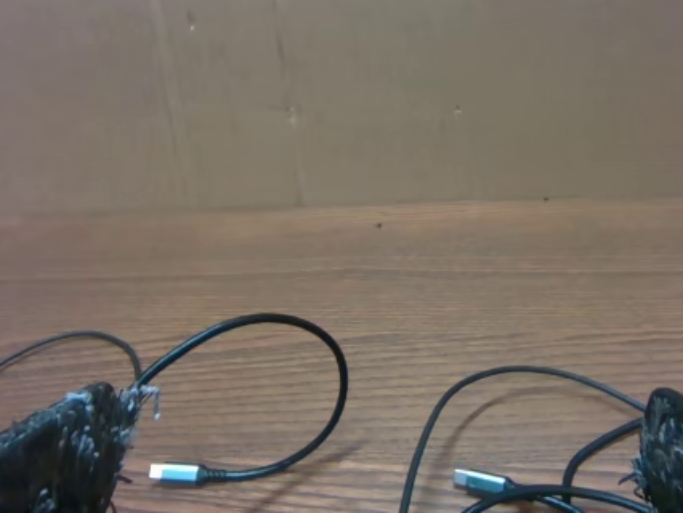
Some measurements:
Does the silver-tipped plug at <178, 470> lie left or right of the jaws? Left.
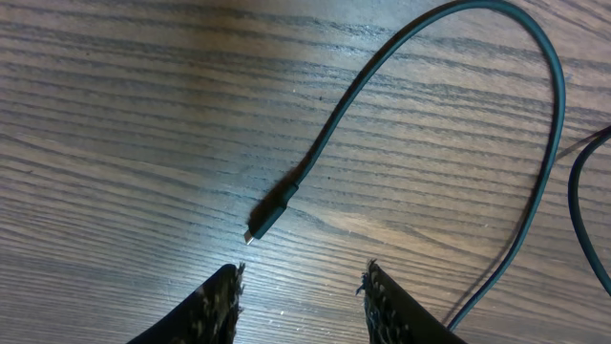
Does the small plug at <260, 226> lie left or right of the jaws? Left.
